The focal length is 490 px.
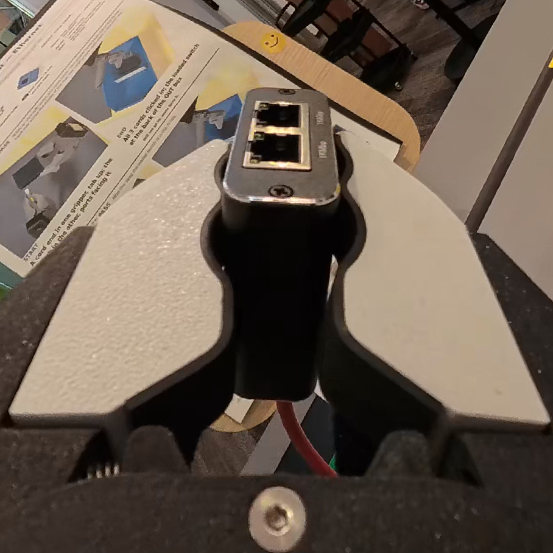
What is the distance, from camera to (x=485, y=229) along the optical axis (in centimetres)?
52.5

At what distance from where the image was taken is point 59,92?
45.2 cm

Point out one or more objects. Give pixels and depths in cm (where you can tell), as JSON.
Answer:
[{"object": "cord", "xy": [298, 434]}, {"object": "switch", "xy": [282, 229], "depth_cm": 9.3}]

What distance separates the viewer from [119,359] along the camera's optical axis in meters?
0.073

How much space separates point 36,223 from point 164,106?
15.4 cm

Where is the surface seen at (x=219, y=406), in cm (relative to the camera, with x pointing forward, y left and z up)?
(8.2, 0.9, -1.8)

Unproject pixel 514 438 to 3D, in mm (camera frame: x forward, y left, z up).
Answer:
(67, -30, -19)

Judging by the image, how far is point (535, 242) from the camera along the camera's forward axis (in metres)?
0.461

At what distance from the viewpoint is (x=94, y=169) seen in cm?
43.7

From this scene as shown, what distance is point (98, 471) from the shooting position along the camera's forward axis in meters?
0.069

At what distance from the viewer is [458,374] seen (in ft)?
0.236

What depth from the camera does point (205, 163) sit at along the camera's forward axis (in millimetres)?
110
